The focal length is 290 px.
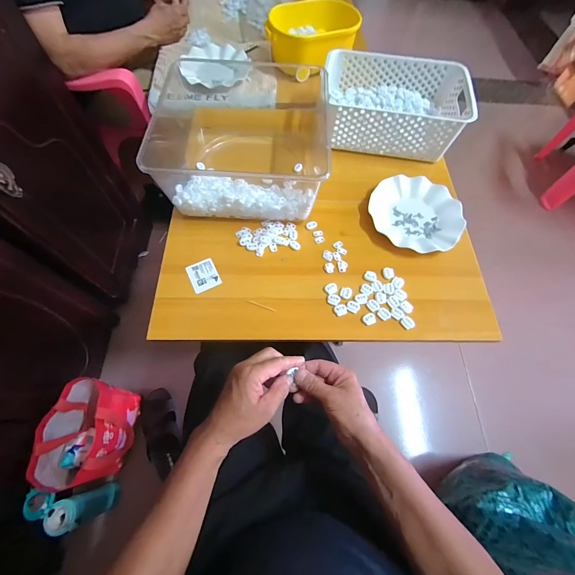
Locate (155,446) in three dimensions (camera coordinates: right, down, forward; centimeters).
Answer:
(-36.2, 43.5, 78.0)

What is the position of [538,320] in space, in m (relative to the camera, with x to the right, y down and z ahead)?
(1.028, 0.137, 1.172)

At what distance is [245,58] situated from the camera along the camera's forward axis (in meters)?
0.76

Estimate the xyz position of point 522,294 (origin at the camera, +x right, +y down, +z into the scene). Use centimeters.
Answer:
(105.5, 3.3, 128.4)

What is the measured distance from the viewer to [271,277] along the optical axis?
1.719ft

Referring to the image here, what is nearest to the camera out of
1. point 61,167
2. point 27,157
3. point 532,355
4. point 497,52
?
point 27,157

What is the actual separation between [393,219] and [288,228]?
21.2 centimetres

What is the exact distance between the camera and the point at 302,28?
0.76 meters

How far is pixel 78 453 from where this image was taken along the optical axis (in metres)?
0.71

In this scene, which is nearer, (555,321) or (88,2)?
(88,2)

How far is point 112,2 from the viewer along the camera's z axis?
80.1cm

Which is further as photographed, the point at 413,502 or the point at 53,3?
the point at 53,3

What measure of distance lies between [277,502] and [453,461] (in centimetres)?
75.3

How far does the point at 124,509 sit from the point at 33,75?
1.07 meters

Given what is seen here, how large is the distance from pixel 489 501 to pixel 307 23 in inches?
46.83

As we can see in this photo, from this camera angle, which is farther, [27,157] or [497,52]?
[497,52]

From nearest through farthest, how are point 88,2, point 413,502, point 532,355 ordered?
point 413,502
point 88,2
point 532,355

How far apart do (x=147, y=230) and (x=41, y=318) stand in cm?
51.2

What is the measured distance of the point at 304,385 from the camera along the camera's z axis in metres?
0.39

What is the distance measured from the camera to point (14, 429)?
2.112 ft

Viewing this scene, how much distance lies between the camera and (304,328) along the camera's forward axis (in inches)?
19.38

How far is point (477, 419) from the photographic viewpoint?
89.3cm

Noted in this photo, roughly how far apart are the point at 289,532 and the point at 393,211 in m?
0.58
